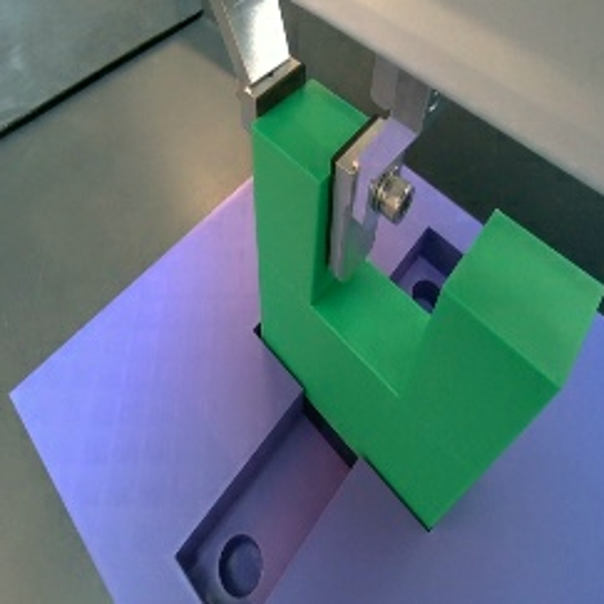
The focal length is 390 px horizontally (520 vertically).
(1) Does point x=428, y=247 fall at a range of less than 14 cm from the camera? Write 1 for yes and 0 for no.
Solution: 0
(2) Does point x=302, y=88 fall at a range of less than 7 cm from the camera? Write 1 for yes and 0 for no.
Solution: 0
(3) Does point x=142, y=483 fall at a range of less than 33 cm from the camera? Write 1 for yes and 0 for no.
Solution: 1
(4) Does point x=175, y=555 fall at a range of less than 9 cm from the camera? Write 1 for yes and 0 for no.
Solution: 0
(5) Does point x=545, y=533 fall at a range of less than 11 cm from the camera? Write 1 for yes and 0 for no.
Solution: 0
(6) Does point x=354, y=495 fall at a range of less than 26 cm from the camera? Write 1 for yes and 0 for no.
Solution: 1
